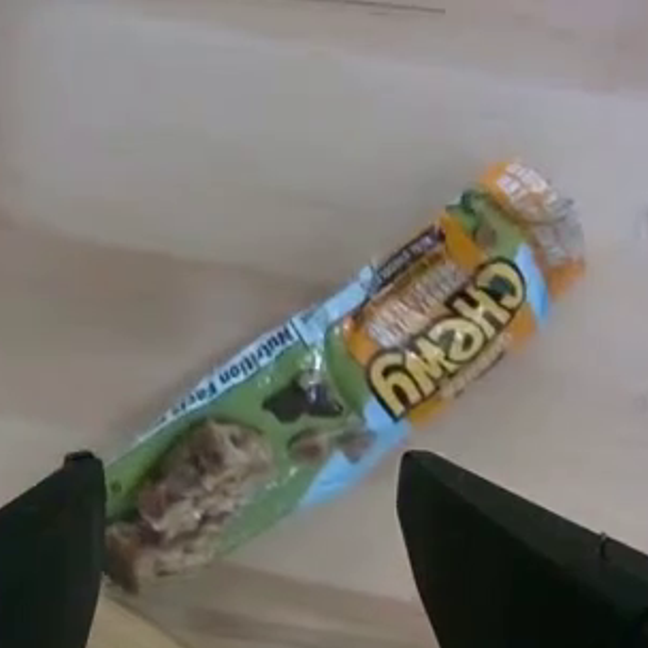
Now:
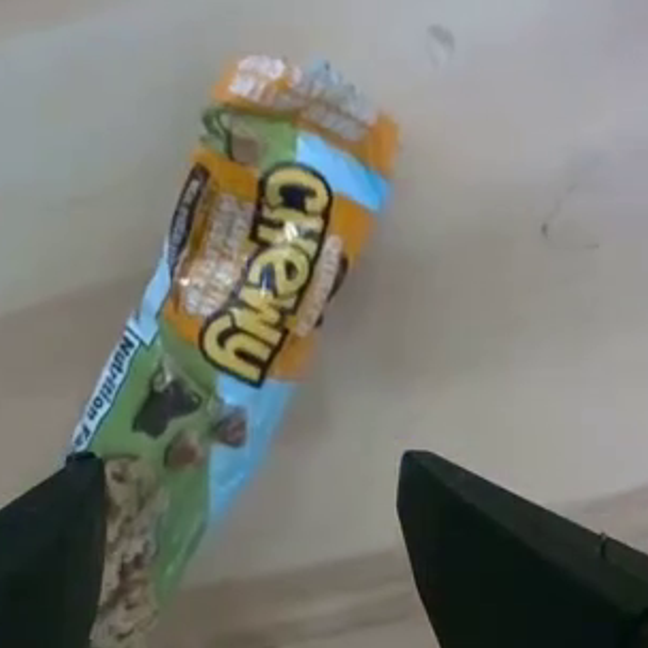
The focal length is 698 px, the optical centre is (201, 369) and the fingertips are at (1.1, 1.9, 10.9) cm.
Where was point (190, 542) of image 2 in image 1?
[268, 521]
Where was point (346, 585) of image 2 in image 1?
[333, 612]
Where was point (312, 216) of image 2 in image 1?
[502, 309]
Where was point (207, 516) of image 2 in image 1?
[294, 506]
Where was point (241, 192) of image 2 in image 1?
[462, 265]
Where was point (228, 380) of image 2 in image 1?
[375, 406]
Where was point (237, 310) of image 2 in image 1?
[411, 353]
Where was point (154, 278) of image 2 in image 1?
[341, 294]
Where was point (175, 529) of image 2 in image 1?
[265, 505]
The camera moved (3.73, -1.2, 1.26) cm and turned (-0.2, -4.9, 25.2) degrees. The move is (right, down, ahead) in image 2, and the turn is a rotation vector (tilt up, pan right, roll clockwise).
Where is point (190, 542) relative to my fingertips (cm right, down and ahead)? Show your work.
In image 1: (268, 521)
Lens distortion: small
Without the rotation = (268, 521) rotated by (0.2, 4.9, -25.2) degrees = (386, 464)
Shift in x = 386 - 190 = 196 px
Pixels from centre = 386 - 201 = 185 px
Depth = (focal length * move right - pixels from centre * move ahead) / shift = (698 * 3.73 - 185 * 1.26) / 196 = (2603.54 - 233.1) / 196 = 2370.44 / 196 = 12.1 cm
Right of the camera = (x - centre x) * depth / focal length = (190 - 201) * 12.1 / 698 = -0.2 cm
Down from the camera = (y - centre y) * depth / focal length = (542 - 369) * 12.1 / 698 = 3.0 cm
From the fingertips = (right, down, depth) - fingertips = (-0.2, 3.0, 12.1) - (1.1, 1.9, 10.9) = (-1.3, 1.1, 1.2) cm
Between the fingers? maybe
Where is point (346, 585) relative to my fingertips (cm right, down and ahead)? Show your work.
In image 1: (333, 612)
Lens distortion: small
Without the rotation = (333, 612) rotated by (0.2, 4.9, -25.2) degrees = (488, 521)
Shift in x = 488 - 346 = 142 px
Pixels from centre = 488 - 201 = 287 px
Depth = (focal length * move right - pixels from centre * move ahead) / shift = (698 * 3.73 - 287 * 1.26) / 142 = (2603.54 - 361.62) / 142 = 2241.92 / 142 = 15.8 cm
Right of the camera = (x - centre x) * depth / focal length = (346 - 201) * 15.8 / 698 = 3.3 cm
Down from the camera = (y - centre y) * depth / focal length = (585 - 369) * 15.8 / 698 = 4.9 cm
From the fingertips = (right, down, depth) - fingertips = (3.3, 4.9, 15.8) - (1.1, 1.9, 10.9) = (2.2, 3.0, 4.9) cm
Between the fingers? no
